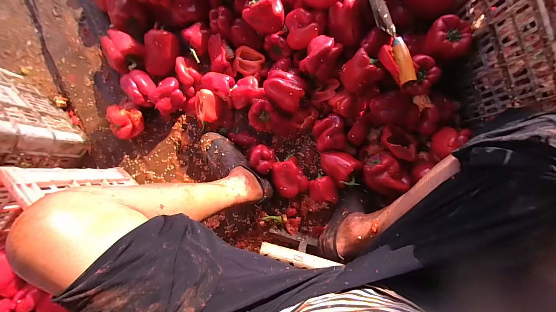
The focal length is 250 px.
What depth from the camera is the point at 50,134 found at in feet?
2.011

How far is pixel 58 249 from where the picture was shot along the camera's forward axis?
0.866 ft

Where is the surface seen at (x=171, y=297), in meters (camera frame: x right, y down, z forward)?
(-0.132, 0.175, 0.309)

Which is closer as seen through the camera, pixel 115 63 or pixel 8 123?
pixel 8 123

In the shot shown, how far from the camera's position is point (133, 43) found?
2.153 ft

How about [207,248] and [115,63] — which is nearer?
[207,248]

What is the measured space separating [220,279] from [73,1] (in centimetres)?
91.8

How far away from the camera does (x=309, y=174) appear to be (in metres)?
0.656

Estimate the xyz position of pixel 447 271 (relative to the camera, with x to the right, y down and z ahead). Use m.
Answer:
(0.253, 0.174, 0.372)

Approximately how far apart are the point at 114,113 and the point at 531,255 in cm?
85.8

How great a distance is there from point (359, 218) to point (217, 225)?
365 millimetres

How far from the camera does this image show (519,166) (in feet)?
1.081

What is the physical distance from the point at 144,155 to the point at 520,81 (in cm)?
86.6

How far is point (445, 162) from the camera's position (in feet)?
1.381

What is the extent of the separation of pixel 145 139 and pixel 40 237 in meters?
0.478

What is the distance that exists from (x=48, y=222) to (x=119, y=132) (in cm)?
44.5

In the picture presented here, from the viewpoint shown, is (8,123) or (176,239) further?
(8,123)

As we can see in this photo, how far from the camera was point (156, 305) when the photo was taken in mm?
301

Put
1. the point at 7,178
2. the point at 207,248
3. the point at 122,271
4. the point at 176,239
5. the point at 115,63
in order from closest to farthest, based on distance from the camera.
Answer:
1. the point at 122,271
2. the point at 176,239
3. the point at 207,248
4. the point at 7,178
5. the point at 115,63

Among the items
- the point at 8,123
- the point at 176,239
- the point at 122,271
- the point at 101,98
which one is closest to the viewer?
the point at 122,271

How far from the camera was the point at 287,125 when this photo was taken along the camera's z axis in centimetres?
64.9

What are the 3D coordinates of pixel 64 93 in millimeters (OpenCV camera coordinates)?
(-631, -184, 735)

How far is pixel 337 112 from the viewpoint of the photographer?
0.585 meters
